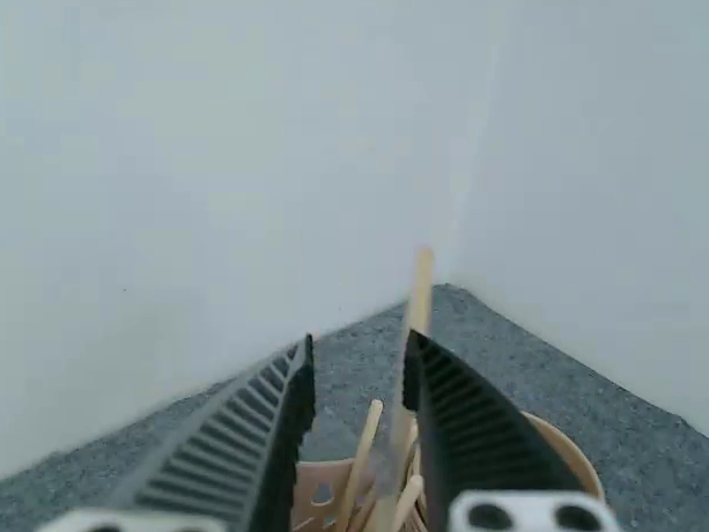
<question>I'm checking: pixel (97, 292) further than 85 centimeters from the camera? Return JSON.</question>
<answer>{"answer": false}</answer>
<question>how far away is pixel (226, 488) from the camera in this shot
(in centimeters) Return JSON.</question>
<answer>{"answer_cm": 8.2}</answer>
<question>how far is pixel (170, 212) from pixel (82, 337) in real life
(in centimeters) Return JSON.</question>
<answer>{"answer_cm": 12.1}</answer>
